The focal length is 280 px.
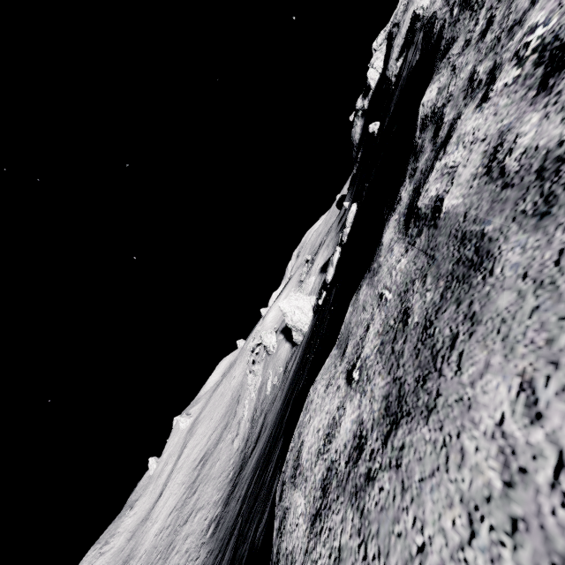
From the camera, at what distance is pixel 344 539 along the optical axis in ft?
4.93

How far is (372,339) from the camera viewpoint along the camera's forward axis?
227 centimetres

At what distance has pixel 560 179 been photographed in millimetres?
1176

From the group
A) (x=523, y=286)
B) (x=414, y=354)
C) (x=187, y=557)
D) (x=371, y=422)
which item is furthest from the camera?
(x=187, y=557)

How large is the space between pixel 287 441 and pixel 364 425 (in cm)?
657

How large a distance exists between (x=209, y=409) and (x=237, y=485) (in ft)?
117

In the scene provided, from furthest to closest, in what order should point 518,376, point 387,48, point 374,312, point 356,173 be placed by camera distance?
1. point 356,173
2. point 387,48
3. point 374,312
4. point 518,376

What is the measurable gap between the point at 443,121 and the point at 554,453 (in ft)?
9.06

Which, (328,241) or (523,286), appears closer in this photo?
(523,286)

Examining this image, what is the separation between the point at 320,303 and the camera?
51.6ft

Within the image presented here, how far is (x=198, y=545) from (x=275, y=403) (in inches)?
515

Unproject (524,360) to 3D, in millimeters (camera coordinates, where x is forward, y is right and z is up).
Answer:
(990, 849, -274)

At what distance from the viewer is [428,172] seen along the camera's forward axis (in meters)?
2.45

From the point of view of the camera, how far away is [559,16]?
1572 mm

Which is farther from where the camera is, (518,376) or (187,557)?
(187,557)

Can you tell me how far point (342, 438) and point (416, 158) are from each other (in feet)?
9.13

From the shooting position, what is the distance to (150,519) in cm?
4247

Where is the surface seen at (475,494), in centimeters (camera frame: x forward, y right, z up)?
(96, 65, -72)

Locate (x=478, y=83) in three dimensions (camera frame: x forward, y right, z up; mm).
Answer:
(2207, 1535, 1555)

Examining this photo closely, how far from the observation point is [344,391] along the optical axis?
230cm

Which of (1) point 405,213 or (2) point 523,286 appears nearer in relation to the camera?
(2) point 523,286

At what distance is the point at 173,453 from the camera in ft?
194

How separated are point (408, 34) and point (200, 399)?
3122 inches
